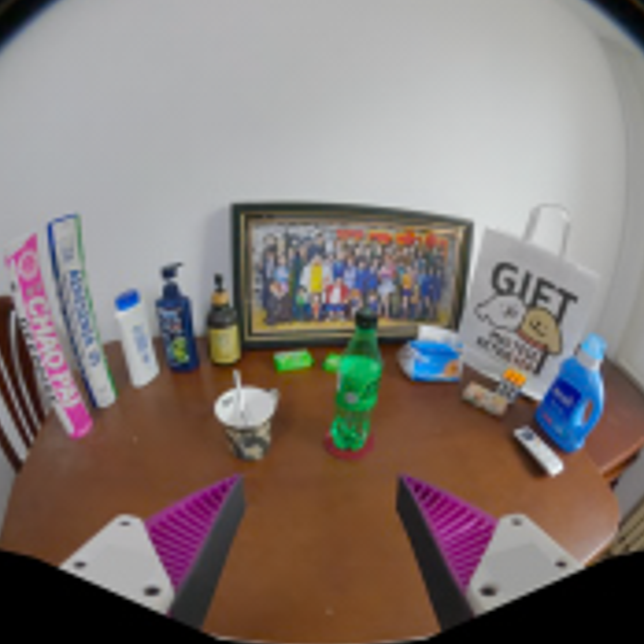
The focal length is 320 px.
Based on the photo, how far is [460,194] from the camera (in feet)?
2.66

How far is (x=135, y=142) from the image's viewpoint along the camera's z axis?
58.6 centimetres

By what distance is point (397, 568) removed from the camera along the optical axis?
330 mm

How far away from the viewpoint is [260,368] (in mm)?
727

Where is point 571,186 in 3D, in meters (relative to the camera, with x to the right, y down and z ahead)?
(0.927, -0.546, 0.846)

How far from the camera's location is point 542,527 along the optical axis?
357mm

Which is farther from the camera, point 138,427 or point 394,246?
point 394,246

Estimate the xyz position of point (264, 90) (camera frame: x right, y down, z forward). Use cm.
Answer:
(-13.2, -55.2, 60.5)

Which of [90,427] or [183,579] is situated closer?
[183,579]

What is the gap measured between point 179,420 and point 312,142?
26.60 inches

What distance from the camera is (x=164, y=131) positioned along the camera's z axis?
0.60 meters

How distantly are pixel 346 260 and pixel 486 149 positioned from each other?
559 millimetres

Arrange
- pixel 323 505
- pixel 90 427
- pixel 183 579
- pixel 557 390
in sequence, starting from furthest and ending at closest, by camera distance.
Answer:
pixel 557 390
pixel 90 427
pixel 323 505
pixel 183 579

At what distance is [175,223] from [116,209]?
0.17m

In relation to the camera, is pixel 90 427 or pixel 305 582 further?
pixel 90 427

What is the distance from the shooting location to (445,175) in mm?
780

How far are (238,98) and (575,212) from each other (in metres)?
1.20

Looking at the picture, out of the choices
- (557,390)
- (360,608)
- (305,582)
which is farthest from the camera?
(557,390)

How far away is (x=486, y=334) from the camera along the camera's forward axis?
2.392ft

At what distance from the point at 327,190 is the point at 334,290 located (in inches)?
9.83

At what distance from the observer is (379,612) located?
0.27m

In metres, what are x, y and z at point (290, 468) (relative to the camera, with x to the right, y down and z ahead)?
(-0.051, 0.234, 0.483)

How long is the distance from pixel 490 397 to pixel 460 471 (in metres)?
0.23
